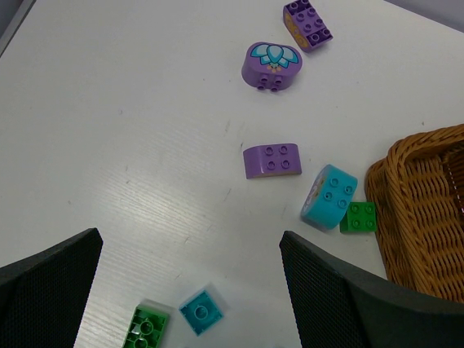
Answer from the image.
1. To get my fingers lined up with the rounded teal lego at <330, 196>, which way and how far do I move sideways, in inches?
right: 5.2 inches
2. How far is it from the fingertips to the purple brick at <278, 159>, in inches?
about 8.6 inches
3. Work out how far the gripper fingertips are from the green lego at <149, 321>. Use inches.
about 7.4 inches
4. Project the fingertip-to-rounded teal lego at <330, 196> vector onto the approach axis: how long is it, in inches?
about 4.8 inches
